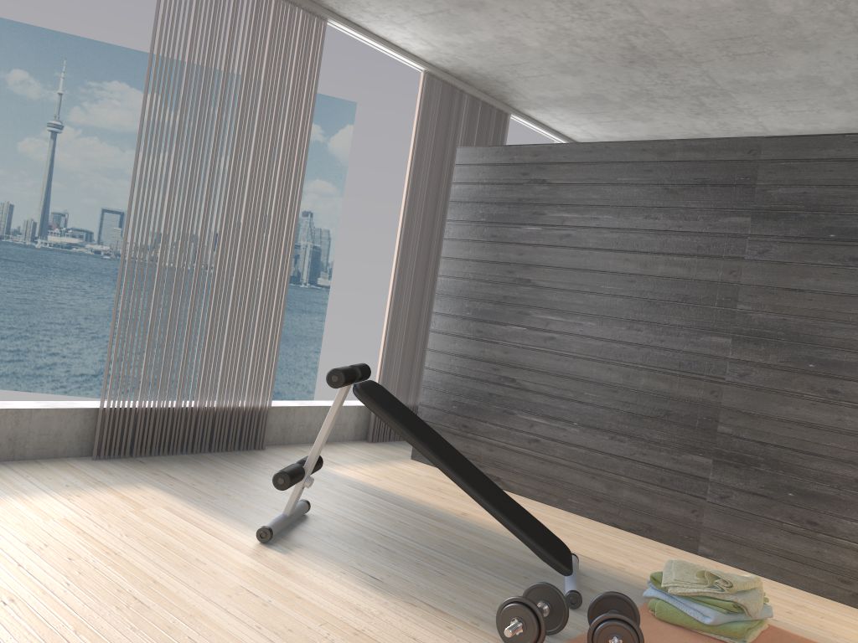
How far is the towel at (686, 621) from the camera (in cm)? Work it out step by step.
Edges: (648, 608), (763, 629)
Real span ~ 45.4 cm
Span in the image = sqrt((763 - 648)**2 + (629 - 608)**2) = 117 px
Focal length ~ 740 px
Distance = focal length * real span / span in the image = 740 * 45.4 / 117 = 287.1 cm
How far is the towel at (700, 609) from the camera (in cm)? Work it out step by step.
Edges: (643, 594), (771, 617)
Real span ~ 50.9 cm
Span in the image = sqrt((771 - 643)**2 + (617 - 594)**2) = 130 px
Distance = focal length * real span / span in the image = 740 * 50.9 / 130 = 289.7 cm
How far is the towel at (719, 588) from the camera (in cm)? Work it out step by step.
Edges: (663, 568), (763, 600)
Real span ~ 40.9 cm
Span in the image = sqrt((763 - 663)**2 + (600 - 568)**2) = 105 px
Distance = focal length * real span / span in the image = 740 * 40.9 / 105 = 288.2 cm
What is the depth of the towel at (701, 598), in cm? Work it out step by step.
Edges: (649, 575), (766, 603)
Real span ~ 47.3 cm
Span in the image = sqrt((766 - 649)**2 + (603 - 575)**2) = 120 px
Distance = focal length * real span / span in the image = 740 * 47.3 / 120 = 291.7 cm
